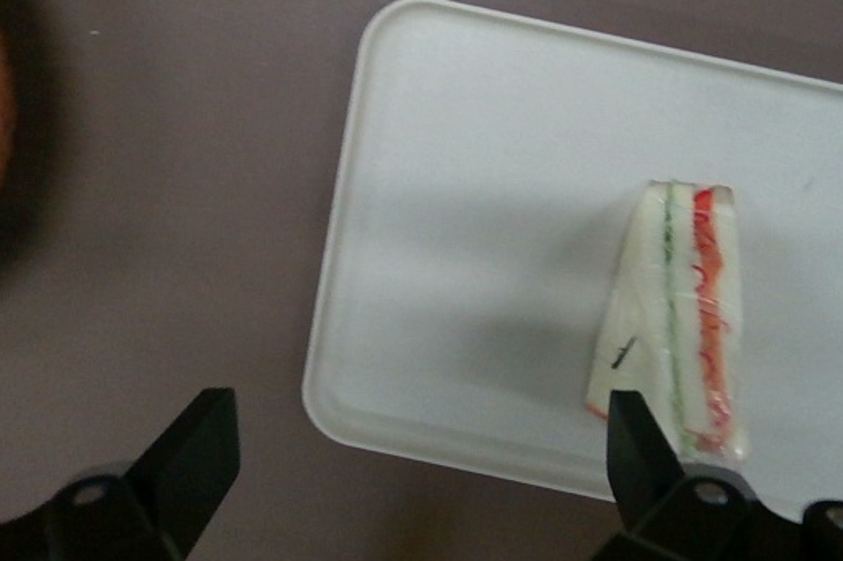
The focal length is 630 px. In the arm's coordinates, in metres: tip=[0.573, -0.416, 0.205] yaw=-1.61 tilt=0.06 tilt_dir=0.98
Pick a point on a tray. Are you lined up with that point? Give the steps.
Tray: at (485, 237)
Spot straight below the gripper: (468, 240)
Error right in the picture ~ 0.010 m
Error up in the picture ~ 0.002 m
Picture right, in the arm's axes = (cos(yaw), sin(yaw)) = (cos(-1.61), sin(-1.61)) = (-0.039, -0.999)
Picture up, in the arm's axes = (-sin(yaw), cos(yaw)) = (0.999, -0.039)
Move = error right * picture right + error up * picture up = 0.010 * (-0.039, -0.999) + 0.002 * (0.999, -0.039) = (0.002, -0.010) m
Goal = tip + move = (0.573, -0.416) + (0.002, -0.010) = (0.575, -0.426) m
Distance to move = sqrt(0.002**2 + (-0.010)**2) = 0.010 m
Lined up (within 0.02 m)? 0.010 < 0.02, so yes
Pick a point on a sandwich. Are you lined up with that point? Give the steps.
Sandwich: at (680, 300)
Spot straight below the gripper: (468, 240)
Error right in the picture ~ 0.102 m
Error up in the picture ~ -0.015 m
Picture right, in the arm's axes = (cos(yaw), sin(yaw)) = (cos(-1.61), sin(-1.61)) = (-0.039, -0.999)
Picture up, in the arm's axes = (-sin(yaw), cos(yaw)) = (0.999, -0.039)
Move = error right * picture right + error up * picture up = 0.102 * (-0.039, -0.999) + (-0.015) * (0.999, -0.039) = (-0.019, -0.101) m
Goal = tip + move = (0.573, -0.416) + (-0.019, -0.101) = (0.554, -0.517) m
Distance to move = sqrt((-0.019)**2 + (-0.101)**2) = 0.103 m
Lined up (within 0.02 m)? 0.103 >= 0.02, so no
